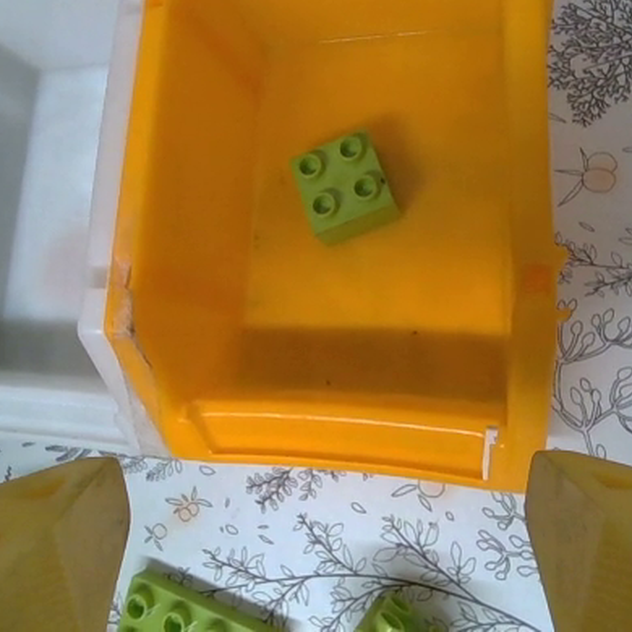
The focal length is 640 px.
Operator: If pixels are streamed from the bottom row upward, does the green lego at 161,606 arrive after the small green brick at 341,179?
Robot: No
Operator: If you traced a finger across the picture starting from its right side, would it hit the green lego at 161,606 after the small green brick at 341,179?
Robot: Yes
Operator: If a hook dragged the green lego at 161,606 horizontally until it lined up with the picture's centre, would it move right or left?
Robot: Right
